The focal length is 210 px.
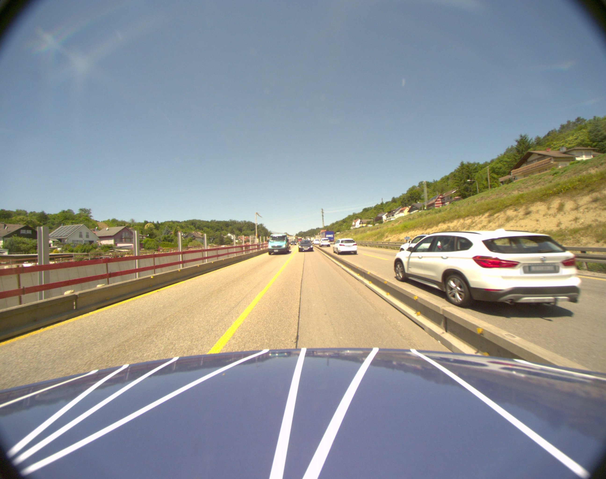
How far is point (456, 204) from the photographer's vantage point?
53474mm

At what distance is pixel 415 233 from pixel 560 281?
3050 cm

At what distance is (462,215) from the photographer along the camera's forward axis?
79.2 feet

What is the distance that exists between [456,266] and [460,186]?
84.6 meters

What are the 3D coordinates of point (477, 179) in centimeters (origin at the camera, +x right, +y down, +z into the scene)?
(5296, -1904, 6510)

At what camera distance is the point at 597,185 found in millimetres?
14138

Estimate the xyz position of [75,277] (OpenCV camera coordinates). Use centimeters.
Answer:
(-3239, 512, 3018)

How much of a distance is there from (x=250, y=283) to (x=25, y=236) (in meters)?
90.0

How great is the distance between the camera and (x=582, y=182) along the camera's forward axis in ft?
50.0

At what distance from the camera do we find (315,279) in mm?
8787

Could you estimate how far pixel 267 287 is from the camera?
24.4ft

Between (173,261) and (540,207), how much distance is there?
202ft

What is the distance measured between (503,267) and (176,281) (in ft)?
31.5

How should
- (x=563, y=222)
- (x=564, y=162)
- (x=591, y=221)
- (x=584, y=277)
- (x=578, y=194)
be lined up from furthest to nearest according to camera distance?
1. (x=564, y=162)
2. (x=578, y=194)
3. (x=563, y=222)
4. (x=591, y=221)
5. (x=584, y=277)

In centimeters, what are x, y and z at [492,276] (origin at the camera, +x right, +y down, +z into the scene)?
(314, 57, 355)

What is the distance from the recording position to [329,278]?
8.90 meters

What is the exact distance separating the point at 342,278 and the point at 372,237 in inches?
1653

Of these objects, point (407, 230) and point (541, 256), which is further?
point (407, 230)

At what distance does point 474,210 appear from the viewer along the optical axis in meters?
23.1

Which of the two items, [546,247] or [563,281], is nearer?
[563,281]

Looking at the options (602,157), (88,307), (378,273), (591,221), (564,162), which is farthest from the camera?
(564,162)

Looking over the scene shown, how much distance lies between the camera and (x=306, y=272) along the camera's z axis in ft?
34.6

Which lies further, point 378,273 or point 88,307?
point 378,273
